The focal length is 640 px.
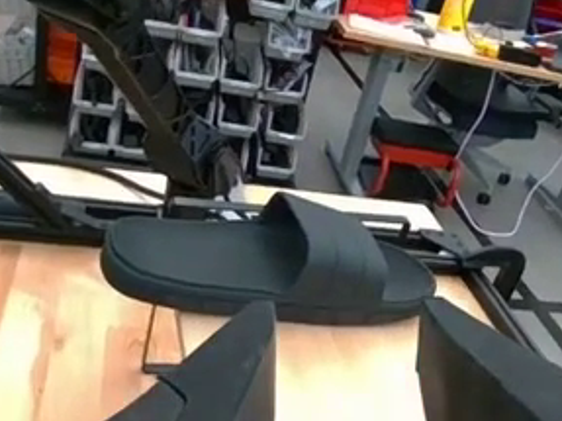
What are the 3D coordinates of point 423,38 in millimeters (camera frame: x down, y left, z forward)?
(-648, -539, 2390)

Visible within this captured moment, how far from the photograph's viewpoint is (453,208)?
2958 mm

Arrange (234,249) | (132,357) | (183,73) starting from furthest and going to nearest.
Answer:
(183,73), (132,357), (234,249)

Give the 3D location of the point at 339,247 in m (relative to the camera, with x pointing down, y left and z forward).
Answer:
(0.025, -0.040, 0.429)

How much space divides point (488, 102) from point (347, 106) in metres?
1.138

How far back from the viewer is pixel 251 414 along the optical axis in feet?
0.247

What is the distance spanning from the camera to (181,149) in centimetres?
62.0

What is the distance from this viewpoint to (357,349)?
0.428m

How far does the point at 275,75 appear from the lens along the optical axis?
2354 millimetres

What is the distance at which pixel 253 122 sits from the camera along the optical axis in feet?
7.748

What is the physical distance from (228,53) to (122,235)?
1964 mm

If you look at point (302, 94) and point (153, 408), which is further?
point (302, 94)

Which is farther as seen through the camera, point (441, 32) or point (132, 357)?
point (441, 32)

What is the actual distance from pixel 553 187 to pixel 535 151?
509mm

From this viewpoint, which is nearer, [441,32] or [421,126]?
[441,32]

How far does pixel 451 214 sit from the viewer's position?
2.924 metres

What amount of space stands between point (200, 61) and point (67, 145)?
0.646 meters

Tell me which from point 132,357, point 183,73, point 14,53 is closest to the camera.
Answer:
point 132,357

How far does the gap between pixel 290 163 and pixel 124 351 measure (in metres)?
1.970

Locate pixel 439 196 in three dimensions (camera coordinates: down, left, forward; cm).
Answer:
(-6.2, -72.8, 291.1)

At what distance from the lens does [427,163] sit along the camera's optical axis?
2.789 meters

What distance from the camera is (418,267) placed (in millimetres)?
476

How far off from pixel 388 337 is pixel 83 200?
1.450ft
